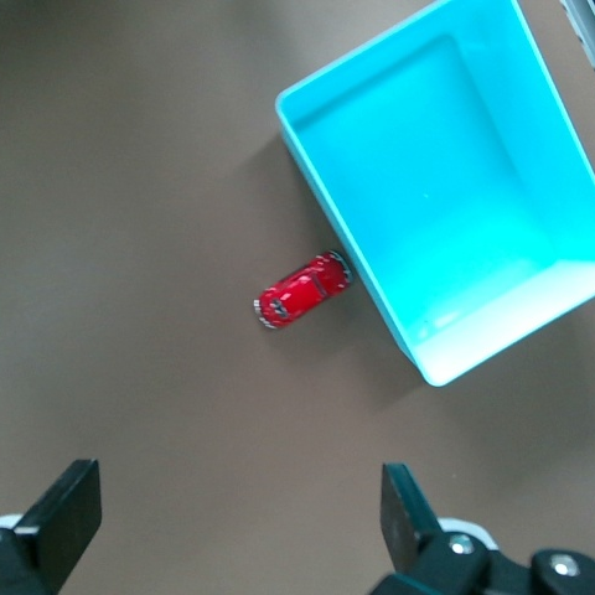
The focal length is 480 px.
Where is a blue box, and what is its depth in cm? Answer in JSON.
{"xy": [460, 187], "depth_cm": 55.8}
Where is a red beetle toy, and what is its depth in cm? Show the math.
Position in the image: (301, 290)
Opposite edges: (259, 317), (346, 263)
Size in pixels = √((346 − 259)² + (317 − 263)²) = 102 px
Actual size ≈ 11.7 cm
Depth = focal length × actual size ÷ size in pixels = 480 × 11.7 ÷ 102 = 55.1 cm
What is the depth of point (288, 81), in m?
0.527
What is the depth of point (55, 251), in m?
0.533
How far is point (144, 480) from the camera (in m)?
0.577
